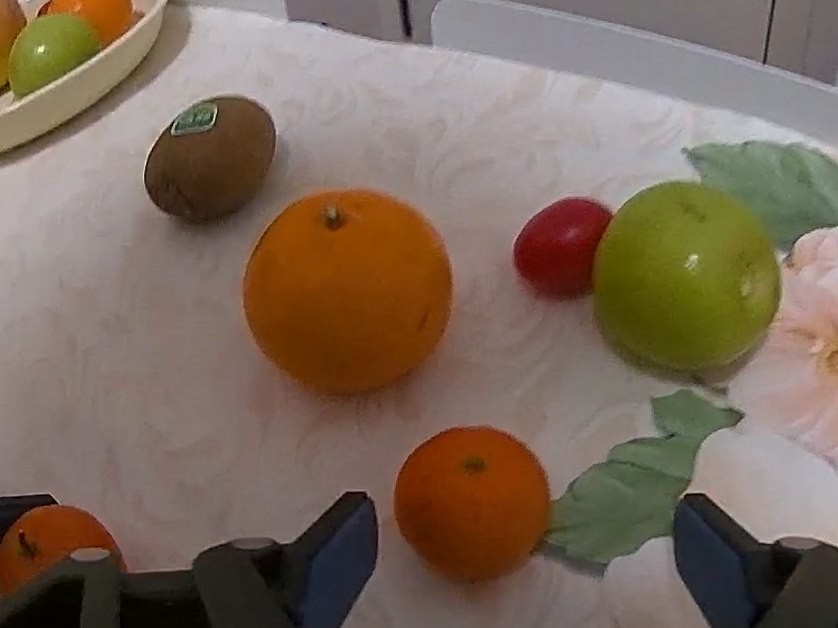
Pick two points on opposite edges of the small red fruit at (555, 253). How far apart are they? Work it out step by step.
Real span ≈ 3.3 cm
Edges: (542, 296), (573, 197)
Span in the image = √((573 − 542)² + (296 − 197)²) = 104 px
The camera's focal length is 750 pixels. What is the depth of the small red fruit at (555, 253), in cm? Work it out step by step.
Depth = focal length × real span ÷ span in the image = 750 × 3.3 ÷ 104 = 23.8 cm
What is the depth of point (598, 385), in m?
0.21
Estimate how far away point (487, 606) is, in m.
0.17
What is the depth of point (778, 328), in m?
0.23
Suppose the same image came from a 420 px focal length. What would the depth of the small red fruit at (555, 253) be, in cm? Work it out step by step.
Depth = focal length × real span ÷ span in the image = 420 × 3.3 ÷ 104 = 13.3 cm
